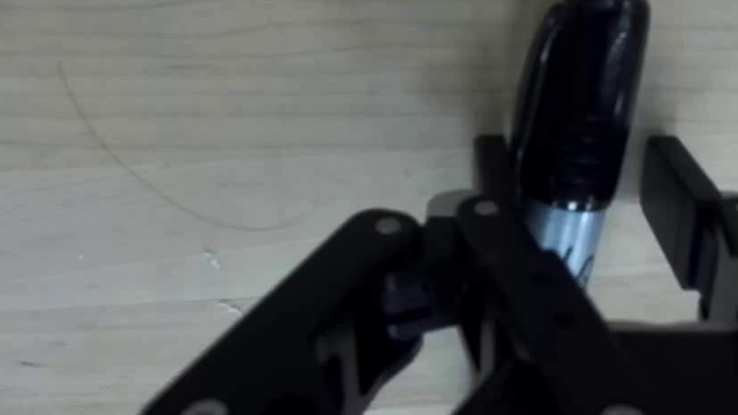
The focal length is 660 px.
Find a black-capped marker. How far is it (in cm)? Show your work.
Position in the image: (588, 92)
Opposite edges: (514, 118), (628, 140)
Span in pixels = sqrt((628 - 514)^2 + (140 - 118)^2) = 116 px
True span ≈ 2.6 cm
Distance from the camera = focal length * true span / span in pixels = 660 * 2.6 / 116 = 14.8 cm
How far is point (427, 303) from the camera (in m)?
0.118
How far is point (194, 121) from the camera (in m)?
0.163
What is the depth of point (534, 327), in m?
0.087
